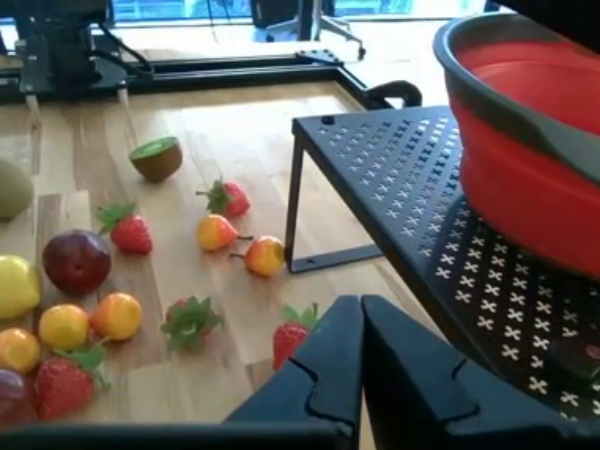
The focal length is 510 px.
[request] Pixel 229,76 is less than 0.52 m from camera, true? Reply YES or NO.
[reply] NO
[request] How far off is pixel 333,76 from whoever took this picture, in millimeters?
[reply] Approximately 778 mm.
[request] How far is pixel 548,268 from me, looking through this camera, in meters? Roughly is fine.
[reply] 0.24 m from the camera.
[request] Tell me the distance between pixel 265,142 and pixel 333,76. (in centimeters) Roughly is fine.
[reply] It's about 23 cm.
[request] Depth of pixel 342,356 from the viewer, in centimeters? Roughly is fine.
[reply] I'd estimate 8 cm.
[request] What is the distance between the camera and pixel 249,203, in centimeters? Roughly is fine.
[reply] Somewhere near 49 cm.
